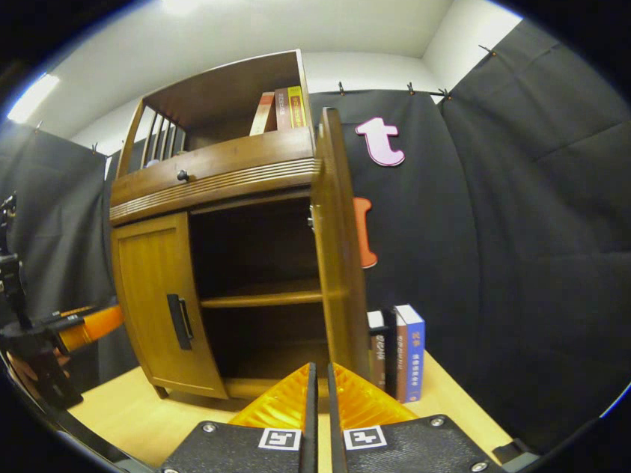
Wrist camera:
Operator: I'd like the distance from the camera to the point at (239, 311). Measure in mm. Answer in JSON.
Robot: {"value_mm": 866}
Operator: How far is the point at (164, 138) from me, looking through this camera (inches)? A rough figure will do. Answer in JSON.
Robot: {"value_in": 32}
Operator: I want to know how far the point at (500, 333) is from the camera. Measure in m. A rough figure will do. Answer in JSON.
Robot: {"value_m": 0.74}
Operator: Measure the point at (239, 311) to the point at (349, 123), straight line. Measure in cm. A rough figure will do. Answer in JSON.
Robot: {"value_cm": 109}
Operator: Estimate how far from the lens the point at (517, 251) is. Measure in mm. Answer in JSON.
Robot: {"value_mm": 723}
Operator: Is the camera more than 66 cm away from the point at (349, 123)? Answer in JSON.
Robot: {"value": true}
